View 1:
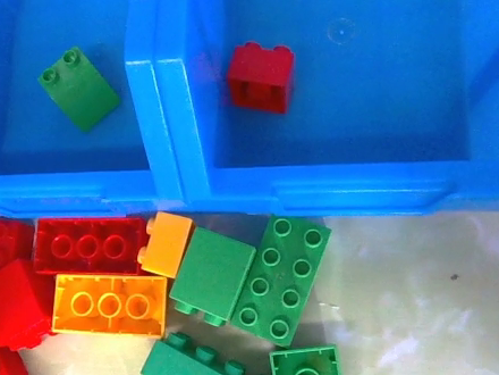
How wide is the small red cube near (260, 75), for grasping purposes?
0.033 m
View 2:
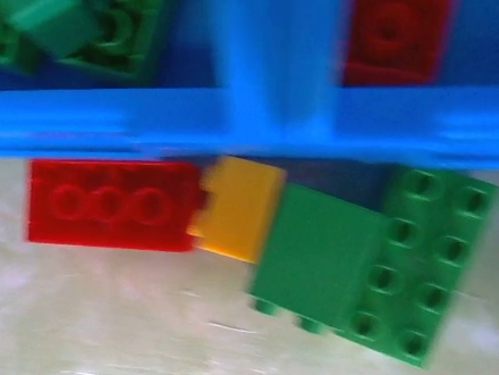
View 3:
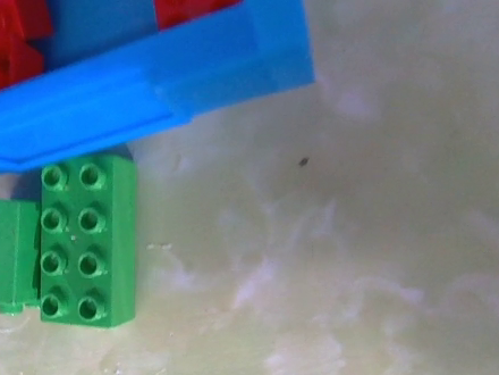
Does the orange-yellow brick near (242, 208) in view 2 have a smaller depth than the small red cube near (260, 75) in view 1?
yes
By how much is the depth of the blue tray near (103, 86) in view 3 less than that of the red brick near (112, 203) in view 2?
0.038 m
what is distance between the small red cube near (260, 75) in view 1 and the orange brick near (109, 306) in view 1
0.146 m
